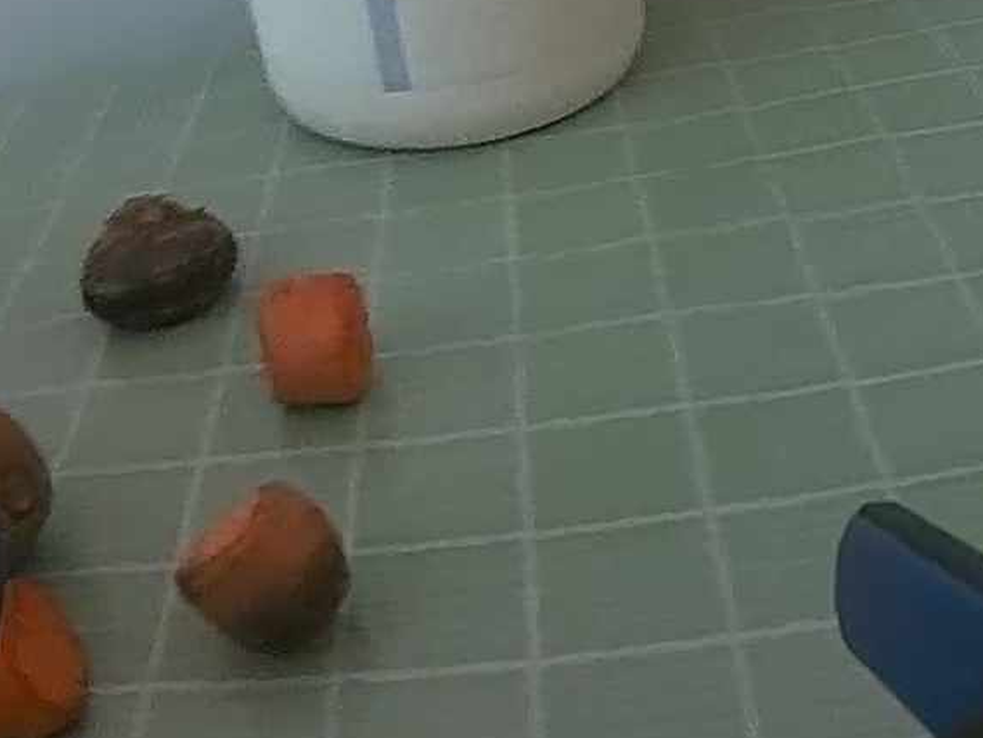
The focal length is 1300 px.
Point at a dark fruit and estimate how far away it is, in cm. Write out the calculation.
Pixel: (160, 262)
Edge pixels: (90, 245), (228, 291)
Size in the image = sqrt((228 - 90)^2 + (291 - 245)^2) = 145 px
Real size ≈ 3.9 cm
Distance from the camera = focal length * real size / size in the image = 1300 * 3.9 / 145 = 35.0 cm
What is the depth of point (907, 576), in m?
0.11
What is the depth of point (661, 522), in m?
0.25
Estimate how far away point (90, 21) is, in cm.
52.7
